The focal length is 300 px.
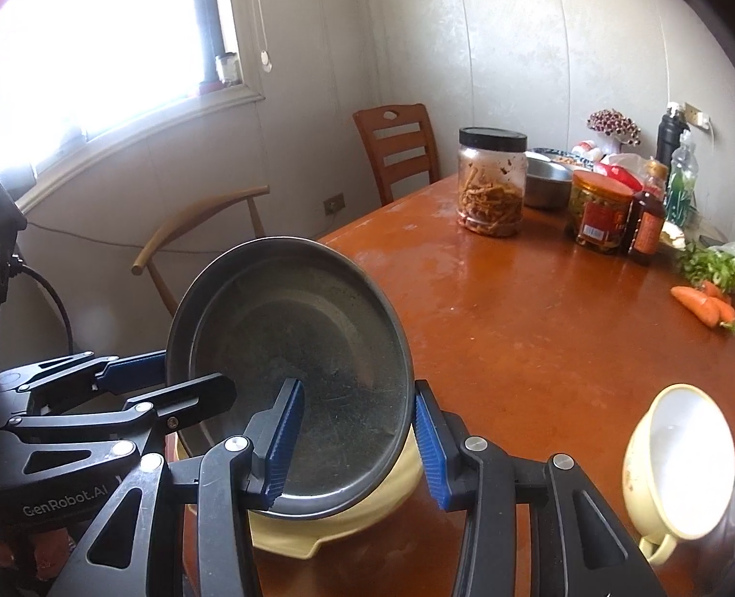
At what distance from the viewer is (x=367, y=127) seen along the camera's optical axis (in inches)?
37.11

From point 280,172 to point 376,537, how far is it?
1.12 m

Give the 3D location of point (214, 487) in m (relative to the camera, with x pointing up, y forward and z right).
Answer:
(-0.045, 0.054, -0.037)

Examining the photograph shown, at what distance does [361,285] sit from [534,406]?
0.510 feet

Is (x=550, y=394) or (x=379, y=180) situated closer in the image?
(x=550, y=394)

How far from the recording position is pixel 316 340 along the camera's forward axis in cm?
14.5

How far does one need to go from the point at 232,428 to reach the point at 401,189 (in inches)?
56.28

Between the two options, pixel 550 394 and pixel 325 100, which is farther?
pixel 325 100

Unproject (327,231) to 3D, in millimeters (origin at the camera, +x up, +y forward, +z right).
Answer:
(299, 1307, -178)

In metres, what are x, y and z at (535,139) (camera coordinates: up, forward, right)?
(0.612, 0.894, 0.643)

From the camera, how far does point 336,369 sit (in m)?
0.14

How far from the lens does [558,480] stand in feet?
0.18

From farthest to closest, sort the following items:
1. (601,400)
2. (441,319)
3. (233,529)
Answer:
(441,319) → (601,400) → (233,529)

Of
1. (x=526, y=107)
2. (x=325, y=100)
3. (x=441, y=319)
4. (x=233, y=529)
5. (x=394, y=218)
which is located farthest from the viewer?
(x=325, y=100)

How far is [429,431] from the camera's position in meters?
0.09

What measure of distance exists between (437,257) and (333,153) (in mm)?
1024

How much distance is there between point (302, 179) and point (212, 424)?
111.7 cm

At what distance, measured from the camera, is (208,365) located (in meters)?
0.15

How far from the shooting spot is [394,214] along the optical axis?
1.493 ft

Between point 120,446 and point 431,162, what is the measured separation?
4.498 feet

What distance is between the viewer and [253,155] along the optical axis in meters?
0.90

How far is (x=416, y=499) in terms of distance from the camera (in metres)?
0.14
